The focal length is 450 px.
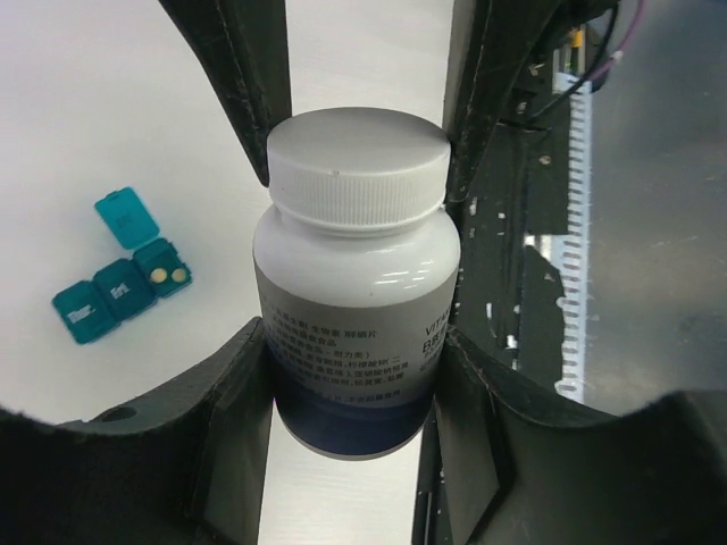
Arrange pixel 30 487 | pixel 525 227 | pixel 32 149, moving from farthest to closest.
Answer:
pixel 525 227 → pixel 32 149 → pixel 30 487

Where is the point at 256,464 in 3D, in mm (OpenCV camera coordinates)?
(-28, 49, 114)

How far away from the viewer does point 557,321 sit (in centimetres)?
39.7

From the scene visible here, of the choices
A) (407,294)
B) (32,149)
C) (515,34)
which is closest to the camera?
(515,34)

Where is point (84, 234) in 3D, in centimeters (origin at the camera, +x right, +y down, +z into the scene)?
(-20.8, -3.0, 32.9)

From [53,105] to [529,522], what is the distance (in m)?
0.416

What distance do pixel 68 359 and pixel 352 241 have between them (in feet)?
1.023

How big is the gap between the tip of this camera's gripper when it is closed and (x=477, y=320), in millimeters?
256

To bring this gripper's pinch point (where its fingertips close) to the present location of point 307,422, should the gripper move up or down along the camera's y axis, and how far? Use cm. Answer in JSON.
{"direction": "down", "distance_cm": 2.1}

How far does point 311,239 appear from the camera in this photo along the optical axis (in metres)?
0.091

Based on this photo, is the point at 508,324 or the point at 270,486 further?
the point at 508,324

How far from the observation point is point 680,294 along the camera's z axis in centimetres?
43.3

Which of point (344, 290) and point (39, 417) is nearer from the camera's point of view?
point (344, 290)

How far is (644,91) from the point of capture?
46.9 cm

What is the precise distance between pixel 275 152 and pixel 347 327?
39 mm

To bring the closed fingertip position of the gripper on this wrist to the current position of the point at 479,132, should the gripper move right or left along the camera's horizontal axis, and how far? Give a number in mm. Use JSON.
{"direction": "right", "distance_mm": 27}

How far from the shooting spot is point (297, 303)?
0.095 m

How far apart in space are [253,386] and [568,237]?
38.1 cm

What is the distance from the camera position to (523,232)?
40.8 centimetres

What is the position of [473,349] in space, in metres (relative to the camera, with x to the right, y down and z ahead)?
(0.028, 0.019, 0.114)

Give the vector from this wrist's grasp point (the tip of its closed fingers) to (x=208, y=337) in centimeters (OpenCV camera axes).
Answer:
(-11.4, 2.9, 18.7)

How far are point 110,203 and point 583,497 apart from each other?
329 mm

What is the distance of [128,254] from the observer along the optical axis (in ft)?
1.094

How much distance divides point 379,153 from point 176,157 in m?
0.316

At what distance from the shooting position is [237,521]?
97mm

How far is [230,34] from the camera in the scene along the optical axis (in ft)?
0.253

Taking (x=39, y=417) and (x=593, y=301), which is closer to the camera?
(x=39, y=417)
